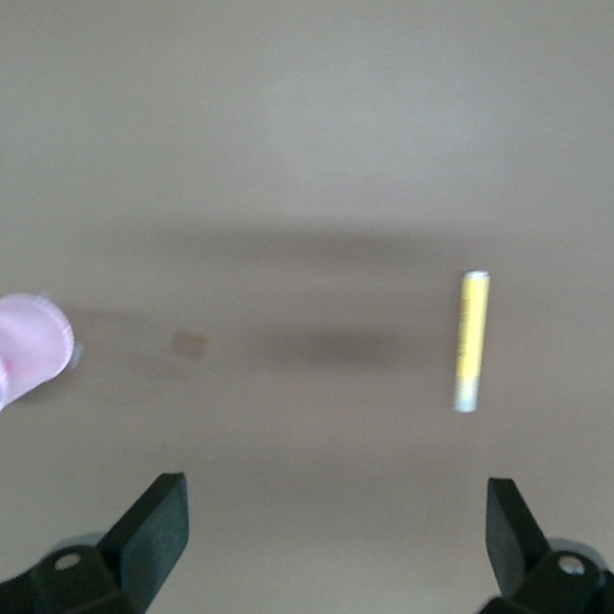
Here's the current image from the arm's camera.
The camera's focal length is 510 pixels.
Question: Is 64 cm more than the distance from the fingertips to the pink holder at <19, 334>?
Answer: Yes

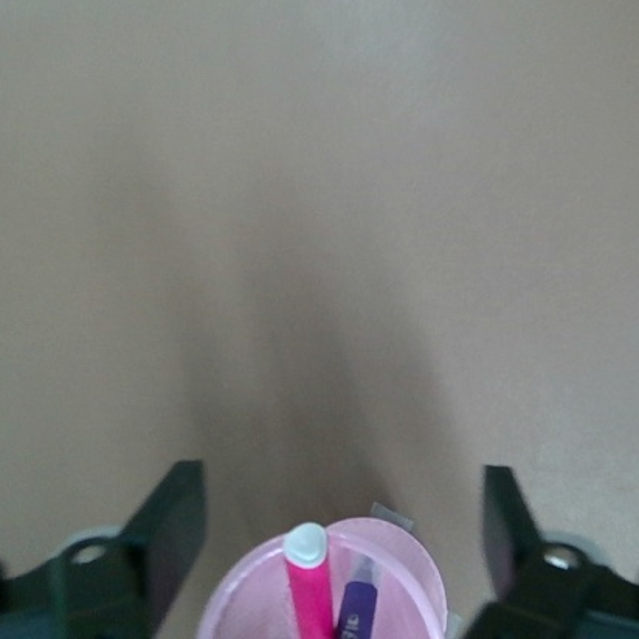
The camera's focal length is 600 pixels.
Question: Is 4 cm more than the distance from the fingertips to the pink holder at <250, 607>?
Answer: No

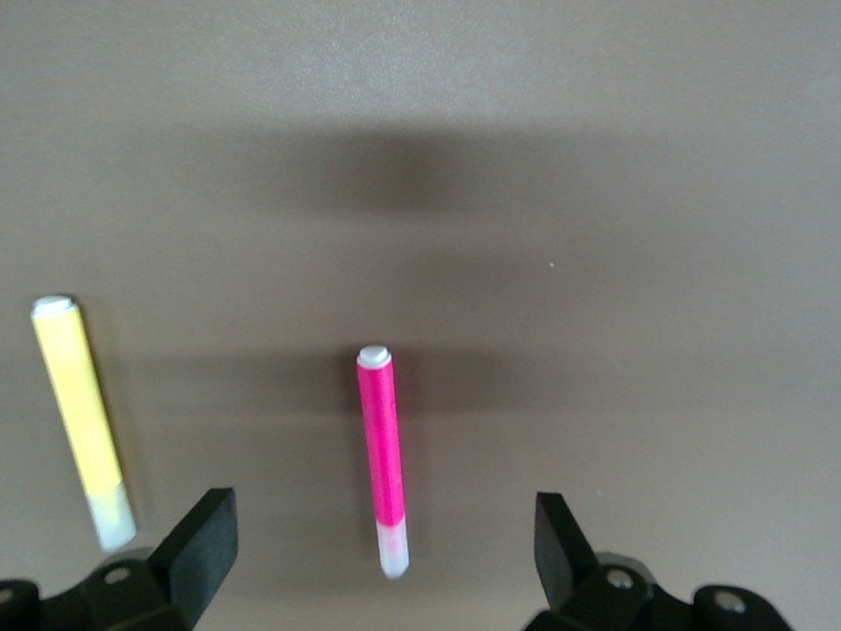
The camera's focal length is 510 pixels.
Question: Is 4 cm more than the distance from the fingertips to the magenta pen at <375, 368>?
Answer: No

